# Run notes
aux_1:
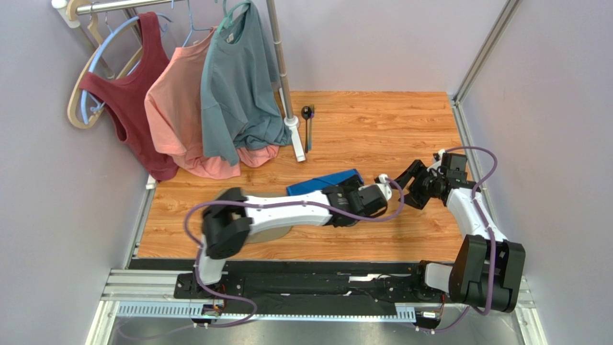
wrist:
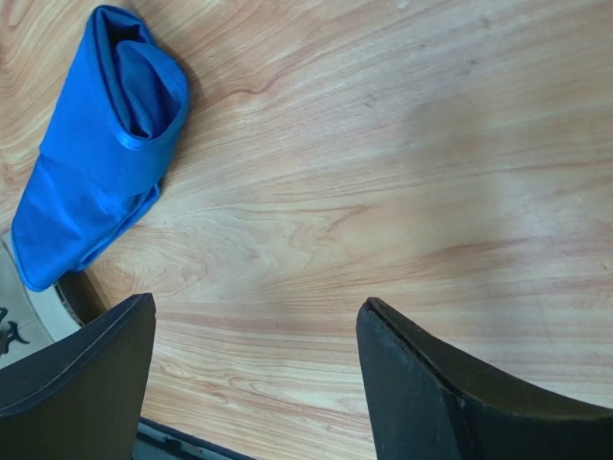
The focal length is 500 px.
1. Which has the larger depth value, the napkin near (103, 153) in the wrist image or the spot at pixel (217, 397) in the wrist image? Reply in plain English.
That's the spot at pixel (217, 397) in the wrist image.
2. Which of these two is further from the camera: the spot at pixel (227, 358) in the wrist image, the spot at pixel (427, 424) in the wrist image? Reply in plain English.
The spot at pixel (227, 358) in the wrist image is more distant.
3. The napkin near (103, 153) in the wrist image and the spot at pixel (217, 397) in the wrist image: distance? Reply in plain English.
Around 21.0 cm.
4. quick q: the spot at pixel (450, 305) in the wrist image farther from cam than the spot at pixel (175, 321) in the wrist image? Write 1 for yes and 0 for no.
0
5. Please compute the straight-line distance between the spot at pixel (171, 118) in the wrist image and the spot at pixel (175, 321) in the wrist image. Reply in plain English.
It's about 17.5 cm.
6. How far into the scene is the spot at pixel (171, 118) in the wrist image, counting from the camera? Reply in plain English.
I'd estimate 24.1 cm.
